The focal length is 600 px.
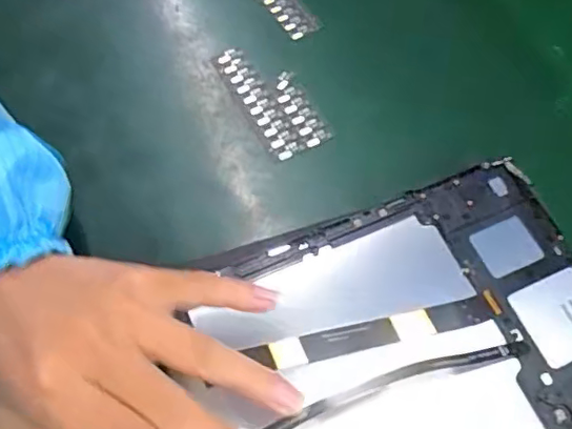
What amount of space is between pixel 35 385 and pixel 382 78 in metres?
0.404

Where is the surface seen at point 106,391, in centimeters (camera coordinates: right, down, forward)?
(-6.8, 6.8, 23.5)

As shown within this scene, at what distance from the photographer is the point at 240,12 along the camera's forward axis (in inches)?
21.99

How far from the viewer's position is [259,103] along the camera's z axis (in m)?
0.395

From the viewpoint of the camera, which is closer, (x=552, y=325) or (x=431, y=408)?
(x=552, y=325)

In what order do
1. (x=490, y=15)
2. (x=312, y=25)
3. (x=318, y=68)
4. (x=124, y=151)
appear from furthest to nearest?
(x=318, y=68), (x=490, y=15), (x=312, y=25), (x=124, y=151)

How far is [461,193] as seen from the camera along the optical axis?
12.66 inches

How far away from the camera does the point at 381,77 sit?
53.9 centimetres

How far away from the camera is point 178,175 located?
378 mm

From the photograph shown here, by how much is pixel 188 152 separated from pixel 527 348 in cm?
23.1

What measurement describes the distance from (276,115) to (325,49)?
0.632ft

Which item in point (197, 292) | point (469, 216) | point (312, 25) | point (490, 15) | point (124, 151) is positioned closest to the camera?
point (197, 292)

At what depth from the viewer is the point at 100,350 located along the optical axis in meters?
0.236

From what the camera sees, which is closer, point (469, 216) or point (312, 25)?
point (469, 216)

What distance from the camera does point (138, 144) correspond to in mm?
386

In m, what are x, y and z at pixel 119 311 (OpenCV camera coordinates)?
(-0.066, 0.039, 0.247)

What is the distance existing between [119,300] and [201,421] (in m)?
0.059

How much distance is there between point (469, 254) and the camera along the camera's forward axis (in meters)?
0.311

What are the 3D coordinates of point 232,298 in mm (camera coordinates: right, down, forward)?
(-23, 37, 266)

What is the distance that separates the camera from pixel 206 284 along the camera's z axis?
0.876 feet

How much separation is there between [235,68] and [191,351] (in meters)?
0.223

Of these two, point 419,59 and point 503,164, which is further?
point 419,59

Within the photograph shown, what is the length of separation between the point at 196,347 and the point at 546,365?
0.539ft
